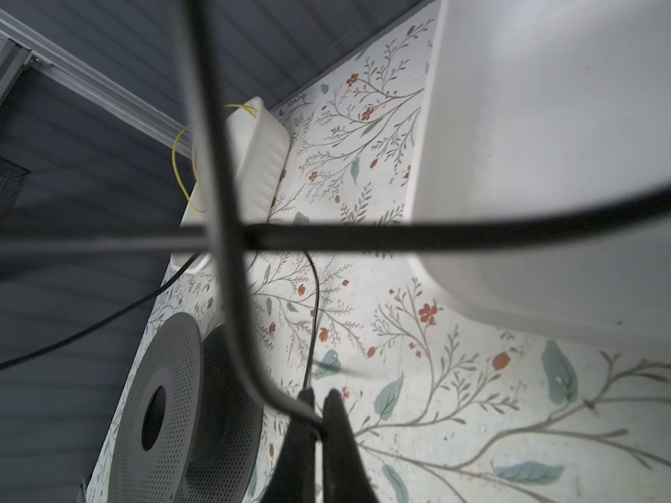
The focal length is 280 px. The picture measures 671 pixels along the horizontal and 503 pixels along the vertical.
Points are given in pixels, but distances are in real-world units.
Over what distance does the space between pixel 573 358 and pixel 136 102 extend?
0.836 m

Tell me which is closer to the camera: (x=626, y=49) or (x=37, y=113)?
(x=626, y=49)

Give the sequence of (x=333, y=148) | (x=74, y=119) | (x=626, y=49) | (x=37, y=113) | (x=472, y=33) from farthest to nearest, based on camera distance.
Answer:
(x=74, y=119)
(x=37, y=113)
(x=333, y=148)
(x=472, y=33)
(x=626, y=49)

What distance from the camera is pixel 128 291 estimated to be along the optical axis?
0.627m

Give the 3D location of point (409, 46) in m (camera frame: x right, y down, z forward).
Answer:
(0.077, -0.203, 0.298)

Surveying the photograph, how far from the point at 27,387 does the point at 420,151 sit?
78.1 cm

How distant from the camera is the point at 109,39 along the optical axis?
48.1 cm

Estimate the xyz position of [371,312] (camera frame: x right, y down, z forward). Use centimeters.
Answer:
(2.7, 4.5, 22.6)

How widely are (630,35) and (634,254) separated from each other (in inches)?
4.77

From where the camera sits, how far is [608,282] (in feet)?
0.451

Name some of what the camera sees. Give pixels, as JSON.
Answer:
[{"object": "yellow cord", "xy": [176, 170]}, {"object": "cable", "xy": [368, 237]}, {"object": "dark perforated spool", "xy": [159, 414]}]

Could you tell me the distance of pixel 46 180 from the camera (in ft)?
1.734

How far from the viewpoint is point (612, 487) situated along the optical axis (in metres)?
0.122

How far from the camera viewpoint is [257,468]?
0.251 m

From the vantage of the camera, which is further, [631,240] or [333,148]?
[333,148]

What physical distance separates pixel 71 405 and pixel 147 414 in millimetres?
443

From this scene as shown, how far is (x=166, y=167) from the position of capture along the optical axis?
68.9cm

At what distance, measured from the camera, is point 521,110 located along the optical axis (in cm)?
19.2
